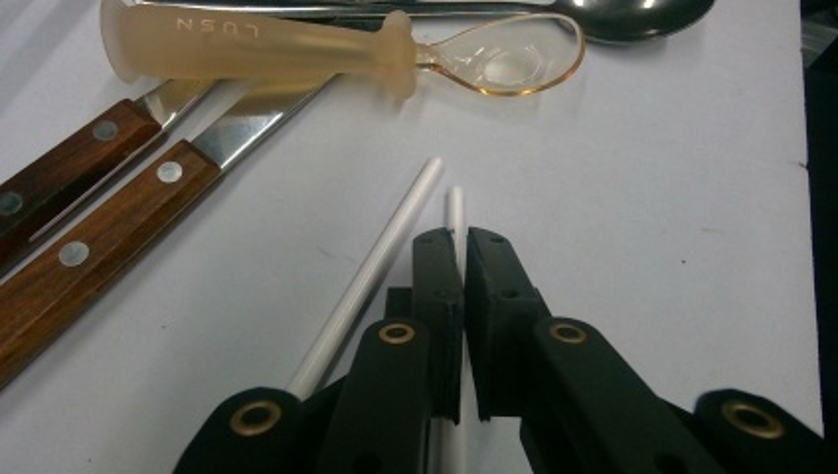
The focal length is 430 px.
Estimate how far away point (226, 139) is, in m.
0.116
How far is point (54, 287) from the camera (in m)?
0.095
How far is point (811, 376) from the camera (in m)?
0.112
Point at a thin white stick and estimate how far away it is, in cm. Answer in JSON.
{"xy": [313, 368], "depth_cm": 10.2}
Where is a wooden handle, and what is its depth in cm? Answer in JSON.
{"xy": [60, 283], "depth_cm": 9.5}
